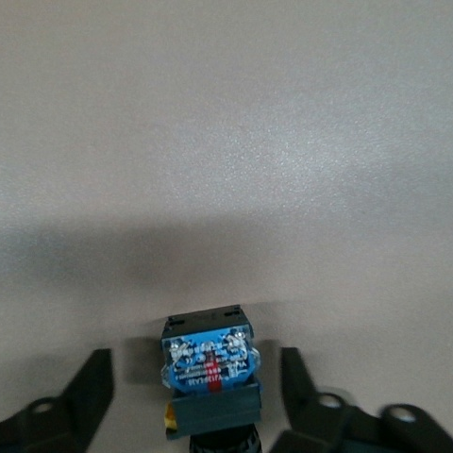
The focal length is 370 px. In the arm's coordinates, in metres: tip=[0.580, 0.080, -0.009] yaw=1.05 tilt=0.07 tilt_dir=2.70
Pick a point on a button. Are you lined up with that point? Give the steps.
Button: pixel (206, 372)
Where the gripper would land: (196, 360)
Gap right in the image ≈ 0.006 m
Gap up in the image ≈ 0.007 m, after correcting for the viewing angle (in raw pixels, the point is below the landing spot)
Image right, in the arm's axes = (cos(yaw), sin(yaw)) = (cos(1.05), sin(1.05)) = (0.498, 0.867)
Image up, in the arm's axes = (-sin(yaw), cos(yaw)) = (-0.867, 0.498)
Move = gap right × image right + gap up × image up = 0.006 × (0.498, 0.867) + 0.007 × (-0.867, 0.498) = (-0.003, 0.009) m
New position = tip + move = (0.580, 0.080) + (-0.003, 0.009) = (0.577, 0.089) m
Length of the move = √((-0.003)² + 0.009²) = 0.009 m
Lined up (within 0.02 m)? 0.009 < 0.02, so yes
